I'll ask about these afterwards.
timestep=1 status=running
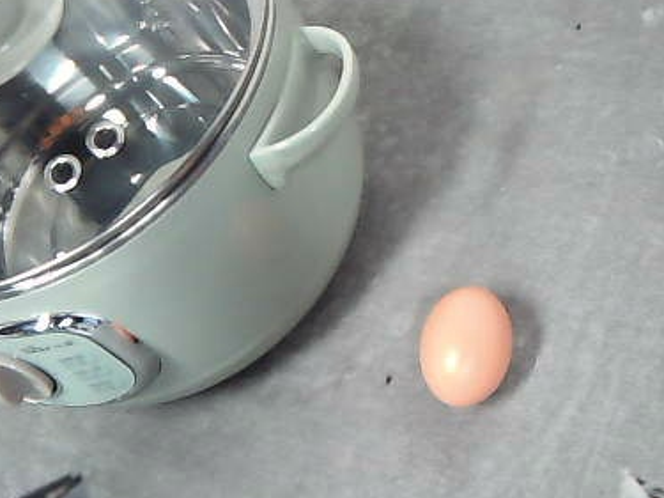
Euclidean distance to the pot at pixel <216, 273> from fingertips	23.2 cm
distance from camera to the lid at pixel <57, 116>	44.7 cm
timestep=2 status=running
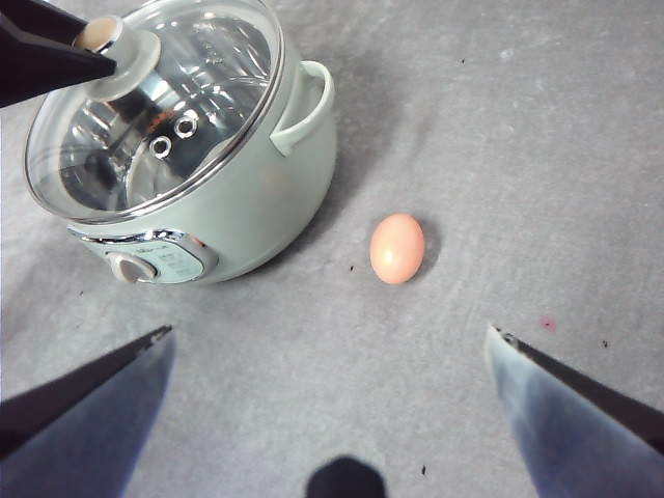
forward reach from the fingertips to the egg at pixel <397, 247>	21.4 cm
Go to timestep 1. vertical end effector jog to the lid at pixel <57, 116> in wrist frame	2.8 cm up
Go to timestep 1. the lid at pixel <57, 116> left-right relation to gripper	Left
